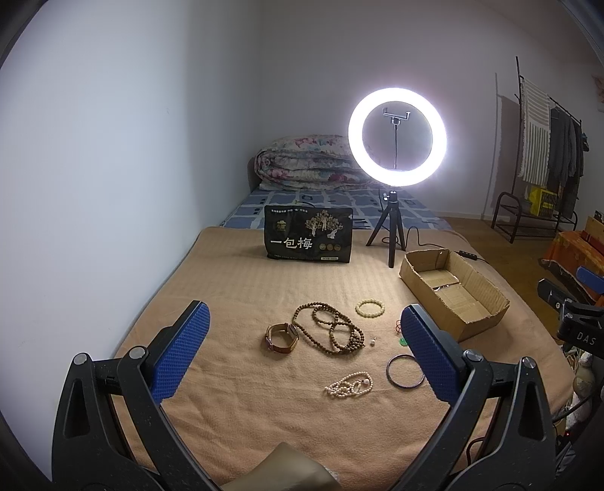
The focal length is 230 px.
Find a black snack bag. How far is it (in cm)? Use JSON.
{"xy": [296, 232], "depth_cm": 61.9}
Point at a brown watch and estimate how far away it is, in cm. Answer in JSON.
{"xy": [286, 328], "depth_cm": 40.4}
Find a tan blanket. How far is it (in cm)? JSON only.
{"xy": [242, 397], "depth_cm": 27.8}
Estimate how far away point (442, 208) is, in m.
1.891
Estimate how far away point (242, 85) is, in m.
1.059
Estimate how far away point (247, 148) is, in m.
1.289
